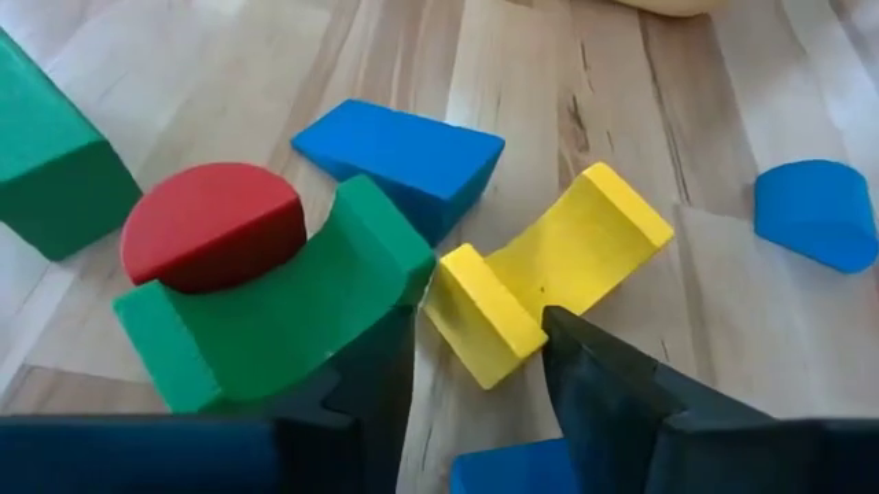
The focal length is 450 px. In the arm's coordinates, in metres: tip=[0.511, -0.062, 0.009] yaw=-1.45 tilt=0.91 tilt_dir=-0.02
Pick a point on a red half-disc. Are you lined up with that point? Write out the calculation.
Red half-disc: at (213, 240)
Where the gripper would land if it went straight down: (483, 328)
Gap right in the picture ≈ -0.061 m
Gap up in the picture ≈ 0.009 m
Picture right, in the arm's axes = (cos(yaw), sin(yaw)) = (cos(-1.45), sin(-1.45)) = (0.121, -0.993)
Picture up, in the arm's axes = (-sin(yaw), cos(yaw)) = (0.993, 0.121)
Move = gap right × picture right + gap up × picture up = -0.061 × (0.121, -0.993) + 0.009 × (0.993, 0.121) = (0.002, 0.062) m
New position = tip + move = (0.511, -0.062) + (0.002, 0.062) = (0.513, 0.000) m
Length of the move = √(0.002² + 0.062²) = 0.062 m
Lined up (within 0.02 m)? 0.062 ≥ 0.02, so no
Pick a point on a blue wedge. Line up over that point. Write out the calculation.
Blue wedge: at (405, 151)
Where the gripper would land if it went straight down: (483, 328)
Gap right in the picture ≈ -0.022 m
Gap up in the picture ≈ 0.052 m
Picture right, in the arm's axes = (cos(yaw), sin(yaw)) = (cos(-1.45), sin(-1.45)) = (0.121, -0.993)
Picture up, in the arm's axes = (-sin(yaw), cos(yaw)) = (0.993, 0.121)
Move = gap right × picture right + gap up × picture up = -0.022 × (0.121, -0.993) + 0.052 × (0.993, 0.121) = (0.049, 0.028) m
New position = tip + move = (0.511, -0.062) + (0.049, 0.028) = (0.560, -0.034) m
Length of the move = √(0.049² + 0.028²) = 0.056 m
Lined up before moving (within 0.02 m)? 0.056 ≥ 0.02, so no
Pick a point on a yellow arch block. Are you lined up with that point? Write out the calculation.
Yellow arch block: at (551, 268)
Where the gripper would land if it went straight down: (483, 328)
Gap right in the picture ≈ 0.018 m
Gap up in the picture ≈ 0.016 m
Picture right, in the arm's axes = (cos(yaw), sin(yaw)) = (cos(-1.45), sin(-1.45)) = (0.121, -0.993)
Picture up, in the arm's axes = (-sin(yaw), cos(yaw)) = (0.993, 0.121)
Move = gap right × picture right + gap up × picture up = 0.018 × (0.121, -0.993) + 0.016 × (0.993, 0.121) = (0.018, -0.016) m
New position = tip + move = (0.511, -0.062) + (0.018, -0.016) = (0.529, -0.078) m
Length of the move = √(0.018² + (-0.016)²) = 0.024 m
Lined up (within 0.02 m)? 0.024 ≥ 0.02, so no
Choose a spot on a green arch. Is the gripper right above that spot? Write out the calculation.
Green arch: at (275, 309)
Where the gripper would land if it went straight down: (483, 328)
Gap right in the picture ≈ -0.050 m
Gap up in the picture ≈ 0.003 m
Picture right, in the arm's axes = (cos(yaw), sin(yaw)) = (cos(-1.45), sin(-1.45)) = (0.121, -0.993)
Picture up, in the arm's axes = (-sin(yaw), cos(yaw)) = (0.993, 0.121)
Move = gap right × picture right + gap up × picture up = -0.050 × (0.121, -0.993) + 0.003 × (0.993, 0.121) = (-0.003, 0.050) m
New position = tip + move = (0.511, -0.062) + (-0.003, 0.050) = (0.508, -0.012) m
Length of the move = √((-0.003)² + 0.050²) = 0.050 m
Lined up (within 0.02 m)? 0.050 ≥ 0.02, so no
